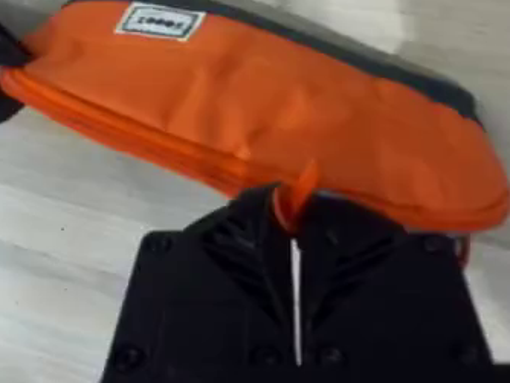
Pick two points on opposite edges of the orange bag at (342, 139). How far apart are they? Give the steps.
True size ≈ 22.6 cm
Edges: (37, 31), (509, 199)
Size in the image = √((509 − 37)² + (199 − 31)²) = 501 px
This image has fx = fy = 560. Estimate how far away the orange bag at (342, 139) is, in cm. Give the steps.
Distance from the camera = focal length × true size / size in the image = 560 × 22.6 / 501 = 25.3 cm
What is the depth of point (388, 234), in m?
0.146
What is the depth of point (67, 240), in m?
0.374
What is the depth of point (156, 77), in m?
0.232
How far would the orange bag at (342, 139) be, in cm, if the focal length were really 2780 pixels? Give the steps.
Distance from the camera = focal length × true size / size in the image = 2780 × 22.6 / 501 = 125.4 cm
